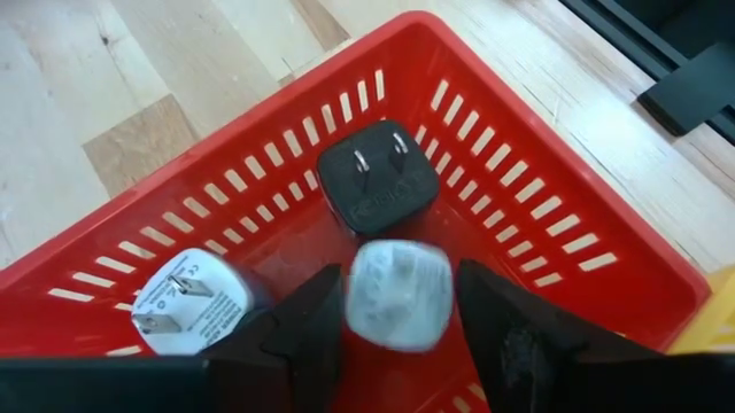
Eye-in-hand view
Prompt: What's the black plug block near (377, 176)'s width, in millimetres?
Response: 34 mm

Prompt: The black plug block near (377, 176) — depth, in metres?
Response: 0.116 m

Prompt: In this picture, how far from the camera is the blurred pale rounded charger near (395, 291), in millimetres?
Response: 99 mm

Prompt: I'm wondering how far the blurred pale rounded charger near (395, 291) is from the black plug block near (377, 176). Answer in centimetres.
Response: 3.7 cm

